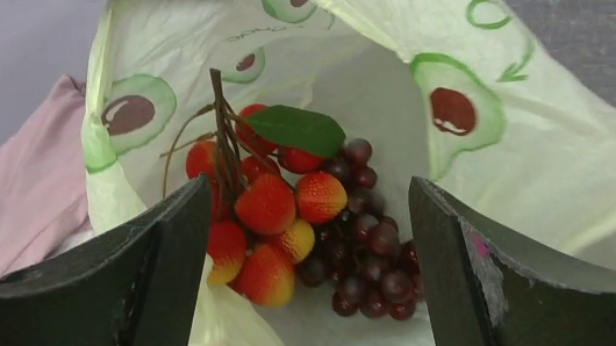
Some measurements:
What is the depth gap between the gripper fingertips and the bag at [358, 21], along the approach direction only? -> 5.0 cm
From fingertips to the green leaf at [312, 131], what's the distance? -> 18.1 cm
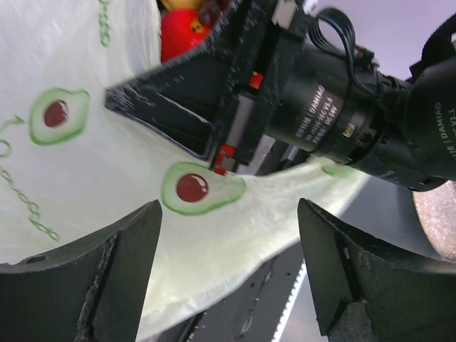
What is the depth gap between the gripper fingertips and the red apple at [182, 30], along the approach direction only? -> 25.4 cm
